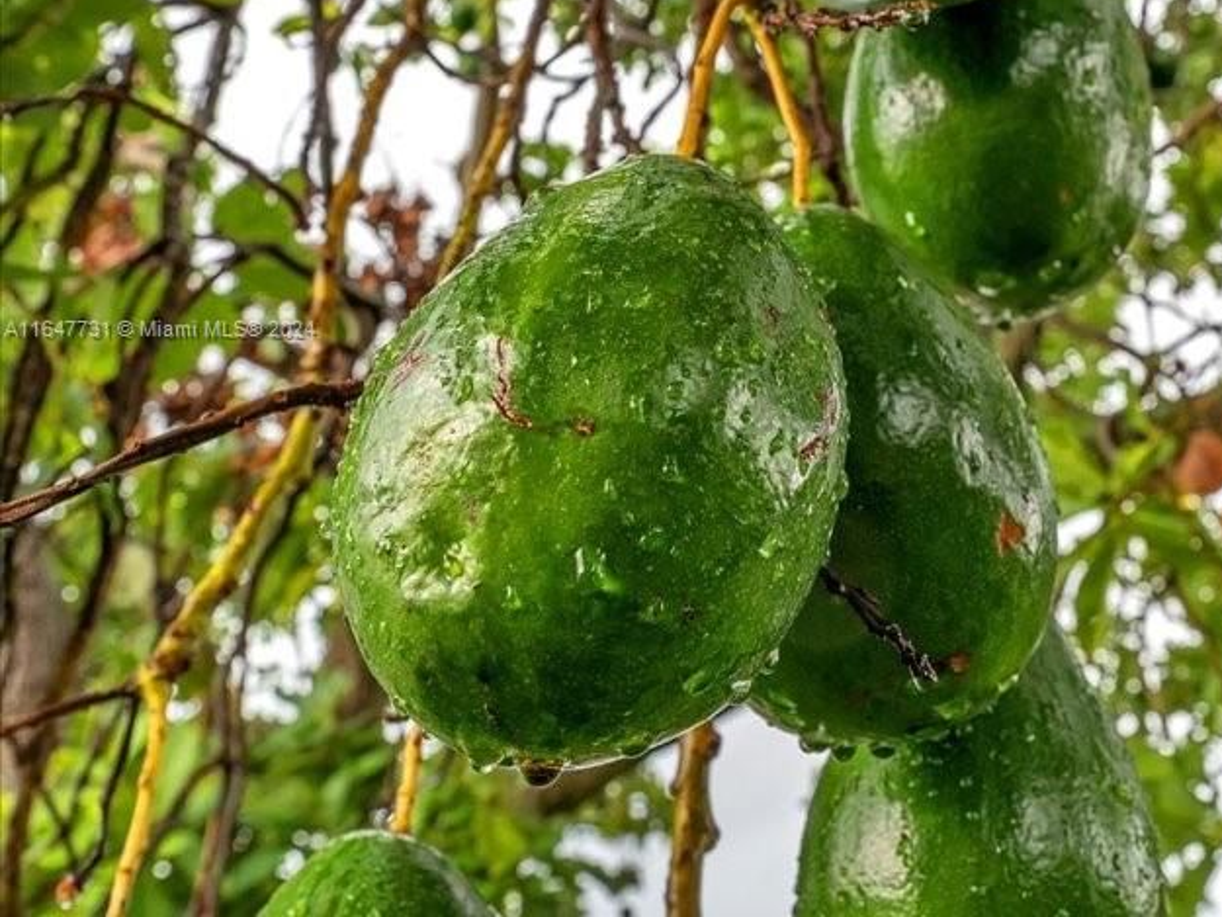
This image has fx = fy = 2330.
(1) the brown branch near x=847, y=18 how wide
(in inches) Tell me briefly.
Solution: About 0.2 inches, judging by the image.
(2) Would you mind estimating how wide the fruit stem near x=785, y=106 is, in inches? Tell me briefly.
Solution: About 0.2 inches.
(3) Jaw opening for the green avocado near x=595, y=474, in inches? Tell me briefly.
Solution: The green avocado near x=595, y=474: about 4.2 inches.
(4) How far away does the green avocado near x=595, y=474 sit from the point where this was shot, in inches? Answer in a sentence.
Solution: It's roughly 19.6 inches from the lens.
(5) Determine the length of the fruit stem near x=785, y=106. (in inches) Tell me briefly.
Solution: Around 2.1 inches long.
